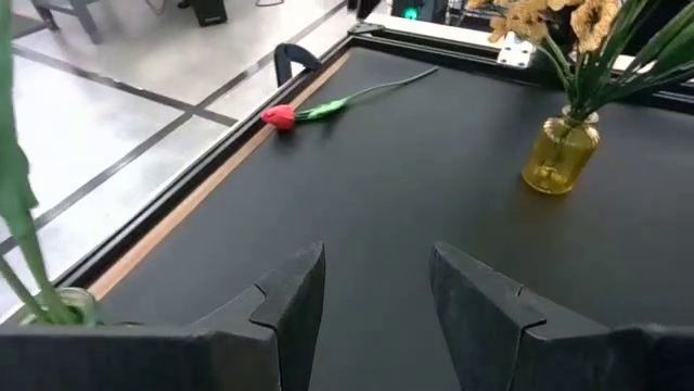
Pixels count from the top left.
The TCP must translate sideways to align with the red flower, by 0.113 m to the left.
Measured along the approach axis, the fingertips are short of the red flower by 0.412 m.
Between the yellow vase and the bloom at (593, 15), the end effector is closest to the bloom.
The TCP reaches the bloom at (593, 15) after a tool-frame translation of 0.142 m to the right, 0.088 m up and 0.147 m forward.
